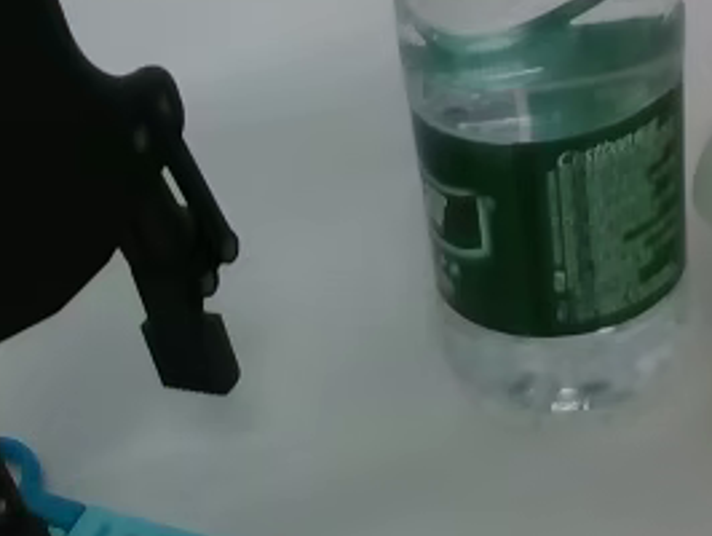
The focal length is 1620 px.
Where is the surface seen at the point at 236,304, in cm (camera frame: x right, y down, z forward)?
(-3.3, 1.0, 45.4)

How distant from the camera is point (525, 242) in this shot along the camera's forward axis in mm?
364

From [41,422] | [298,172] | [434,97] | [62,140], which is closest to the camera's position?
[62,140]

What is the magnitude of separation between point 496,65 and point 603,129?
27 mm

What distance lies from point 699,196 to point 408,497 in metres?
0.09

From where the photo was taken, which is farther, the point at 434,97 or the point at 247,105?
the point at 247,105

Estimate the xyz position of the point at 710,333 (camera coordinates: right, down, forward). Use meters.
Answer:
(0.087, 0.017, 0.415)

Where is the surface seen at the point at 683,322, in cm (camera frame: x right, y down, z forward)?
(7.8, 1.4, 40.3)

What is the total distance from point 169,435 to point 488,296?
93 millimetres

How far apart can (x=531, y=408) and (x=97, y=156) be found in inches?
5.27

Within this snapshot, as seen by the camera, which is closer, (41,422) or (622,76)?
(622,76)

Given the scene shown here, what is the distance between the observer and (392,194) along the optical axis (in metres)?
0.48

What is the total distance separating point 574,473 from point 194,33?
0.27m

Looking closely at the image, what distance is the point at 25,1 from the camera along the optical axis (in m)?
0.30

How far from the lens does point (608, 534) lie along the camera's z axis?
36.6 cm

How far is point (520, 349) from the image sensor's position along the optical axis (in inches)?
15.14

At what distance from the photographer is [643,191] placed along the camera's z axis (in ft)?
1.19

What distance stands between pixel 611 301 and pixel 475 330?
3.4cm

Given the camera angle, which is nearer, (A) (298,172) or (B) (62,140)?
(B) (62,140)

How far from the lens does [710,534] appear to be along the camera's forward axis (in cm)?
36.2

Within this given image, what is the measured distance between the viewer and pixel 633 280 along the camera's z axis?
0.37 meters

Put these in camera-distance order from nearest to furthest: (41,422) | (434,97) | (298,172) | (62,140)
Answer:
1. (62,140)
2. (434,97)
3. (41,422)
4. (298,172)

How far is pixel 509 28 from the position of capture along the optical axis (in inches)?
13.29
